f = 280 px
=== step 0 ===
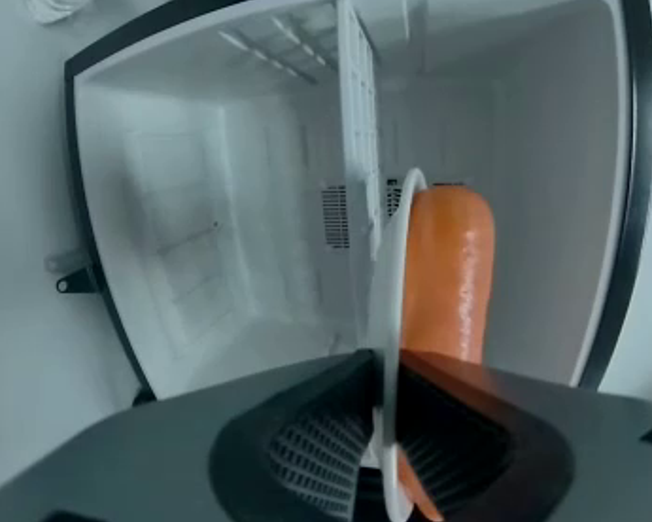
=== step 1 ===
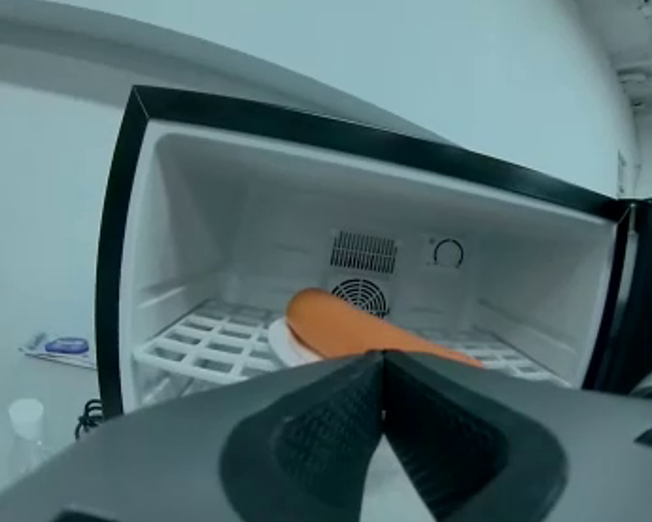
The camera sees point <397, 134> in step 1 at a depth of 6.3 inches.
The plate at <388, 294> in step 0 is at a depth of 4.3 inches.
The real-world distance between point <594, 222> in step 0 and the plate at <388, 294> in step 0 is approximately 5.5 inches.
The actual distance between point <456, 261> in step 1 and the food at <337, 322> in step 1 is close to 9.7 inches.
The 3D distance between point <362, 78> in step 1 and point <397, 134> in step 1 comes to 25.2 inches.
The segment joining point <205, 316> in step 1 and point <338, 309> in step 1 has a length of 5.4 inches.
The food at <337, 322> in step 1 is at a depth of 8.7 inches.
